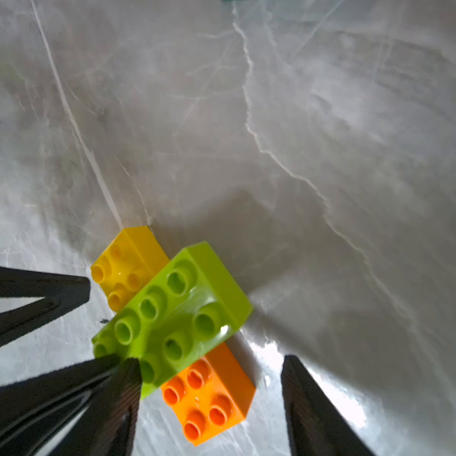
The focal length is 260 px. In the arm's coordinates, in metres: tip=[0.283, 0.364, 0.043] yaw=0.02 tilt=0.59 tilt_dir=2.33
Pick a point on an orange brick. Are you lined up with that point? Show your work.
Orange brick: at (209, 393)
Spot straight below the gripper: (235, 334)
Offset right in the image ≈ -0.005 m
Offset up in the image ≈ -0.018 m
Image right, in the arm's axes = (cos(yaw), sin(yaw)) = (cos(0.02), sin(0.02)) = (1.000, 0.020)
Image up, in the arm's axes = (-sin(yaw), cos(yaw)) = (-0.020, 1.000)
Move = offset right × image right + offset up × image up = -0.005 × (1.000, 0.020) + (-0.018) × (-0.020, 1.000) = (-0.005, -0.018) m
Goal = tip + move = (0.283, 0.364) + (-0.005, -0.018) = (0.278, 0.346) m
Distance to move = √((-0.005)² + (-0.018)²) = 0.019 m
Lined up (within 0.02 m)? 0.019 < 0.02, so yes
